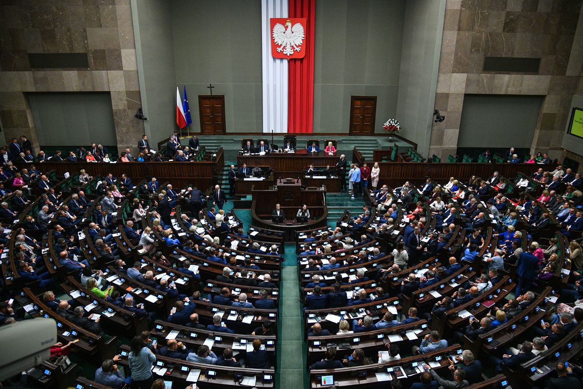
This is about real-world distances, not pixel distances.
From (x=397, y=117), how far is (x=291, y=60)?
6.77 meters

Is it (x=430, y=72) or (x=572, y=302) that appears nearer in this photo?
(x=572, y=302)

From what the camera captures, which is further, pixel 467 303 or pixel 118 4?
pixel 118 4

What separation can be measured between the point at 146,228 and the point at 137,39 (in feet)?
34.6

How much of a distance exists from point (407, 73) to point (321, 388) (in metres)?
17.8

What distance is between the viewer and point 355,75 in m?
20.6

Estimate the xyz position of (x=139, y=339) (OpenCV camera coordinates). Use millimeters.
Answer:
(-2264, 2159, 5477)

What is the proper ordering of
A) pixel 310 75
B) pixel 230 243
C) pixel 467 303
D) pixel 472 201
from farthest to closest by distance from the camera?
pixel 310 75, pixel 472 201, pixel 230 243, pixel 467 303

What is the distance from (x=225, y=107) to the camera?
20938 millimetres

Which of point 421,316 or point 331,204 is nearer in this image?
point 421,316

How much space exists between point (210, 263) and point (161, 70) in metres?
13.1

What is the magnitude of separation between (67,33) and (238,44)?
8049 millimetres

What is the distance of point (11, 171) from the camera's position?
14.0m

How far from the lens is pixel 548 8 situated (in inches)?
639

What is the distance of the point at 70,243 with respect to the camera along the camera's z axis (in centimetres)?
1002

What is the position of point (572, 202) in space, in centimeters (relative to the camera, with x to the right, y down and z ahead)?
(895, 26, 1175)

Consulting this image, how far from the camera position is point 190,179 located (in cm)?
1544

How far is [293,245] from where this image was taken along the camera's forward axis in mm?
12055

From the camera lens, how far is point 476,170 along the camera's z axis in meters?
15.5

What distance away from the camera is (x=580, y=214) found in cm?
1062

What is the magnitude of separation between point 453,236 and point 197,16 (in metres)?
17.1

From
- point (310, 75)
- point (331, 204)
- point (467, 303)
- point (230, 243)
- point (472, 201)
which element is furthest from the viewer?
point (310, 75)

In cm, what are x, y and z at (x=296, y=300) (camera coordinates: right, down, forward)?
(12, 261, 907)
